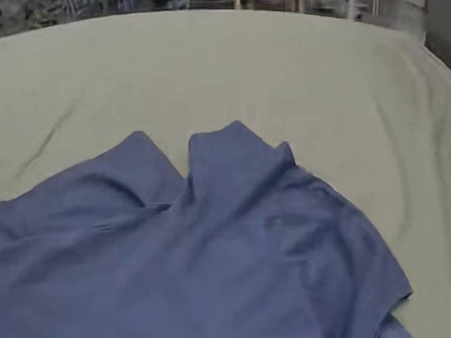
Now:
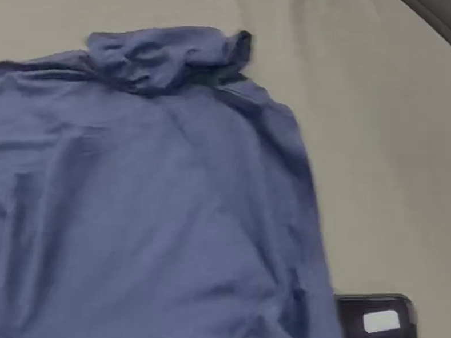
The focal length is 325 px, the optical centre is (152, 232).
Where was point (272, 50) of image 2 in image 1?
[420, 196]
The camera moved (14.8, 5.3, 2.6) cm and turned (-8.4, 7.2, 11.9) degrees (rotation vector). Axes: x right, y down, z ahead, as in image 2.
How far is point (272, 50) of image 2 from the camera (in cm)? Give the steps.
In image 1: (420, 196)
Lens distortion: too large to triangulate
Estimated depth ≈ 34.0 cm
